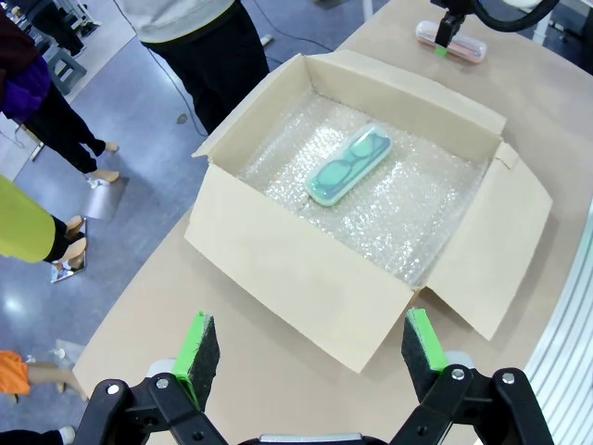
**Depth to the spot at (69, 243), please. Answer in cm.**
The spot at (69, 243) sits about 155.3 centimetres away.

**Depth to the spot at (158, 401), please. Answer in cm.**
The spot at (158, 401) sits about 8.2 centimetres away.

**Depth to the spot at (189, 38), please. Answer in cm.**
The spot at (189, 38) sits about 74.9 centimetres away.

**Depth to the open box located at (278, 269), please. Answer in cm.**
The open box located at (278, 269) sits about 43.2 centimetres away.

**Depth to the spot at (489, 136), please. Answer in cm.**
The spot at (489, 136) sits about 41.8 centimetres away.

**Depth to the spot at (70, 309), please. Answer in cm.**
The spot at (70, 309) sits about 158.2 centimetres away.

